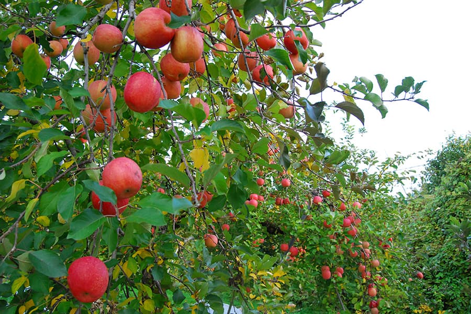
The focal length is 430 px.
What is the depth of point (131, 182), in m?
0.721
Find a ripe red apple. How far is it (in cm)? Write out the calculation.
Pixel: (87, 279)
Edges: (87, 302), (88, 256)
Span in pixels = √((88 - 87)² + (302 - 256)²) = 46 px
True span ≈ 8.3 cm
Depth = focal length · true span / span in pixels = 430 · 8.3 / 46 = 77.6 cm
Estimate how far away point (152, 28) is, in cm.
84.2
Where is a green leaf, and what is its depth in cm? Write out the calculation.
Pixel: (169, 172)
Edges: (146, 164), (189, 181)
Span in pixels = √((189 - 146)² + (181 - 164)²) = 46 px
True span ≈ 7.3 cm
Depth = focal length · true span / span in pixels = 430 · 7.3 / 46 = 68.2 cm
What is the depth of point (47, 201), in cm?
81.3
